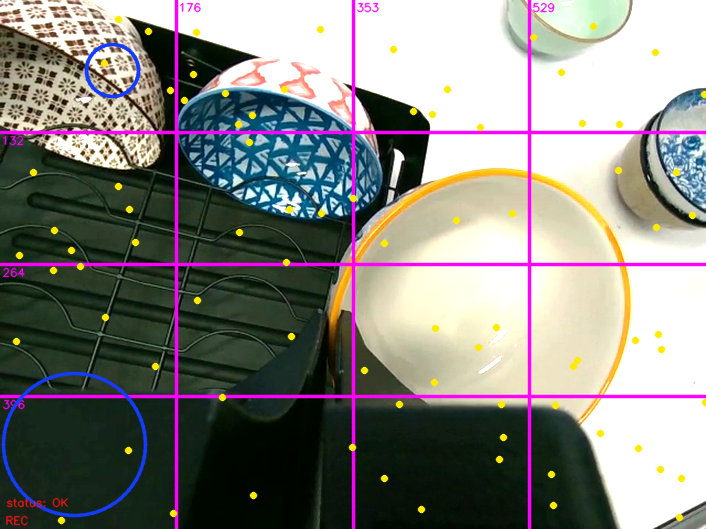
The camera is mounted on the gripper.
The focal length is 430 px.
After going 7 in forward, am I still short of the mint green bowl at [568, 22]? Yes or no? Yes
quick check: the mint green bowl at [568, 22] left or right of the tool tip right
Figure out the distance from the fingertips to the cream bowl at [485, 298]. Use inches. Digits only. 3.1
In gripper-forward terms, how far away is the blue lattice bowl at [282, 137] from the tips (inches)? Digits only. 6.7
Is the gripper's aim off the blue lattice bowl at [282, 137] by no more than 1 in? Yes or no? No
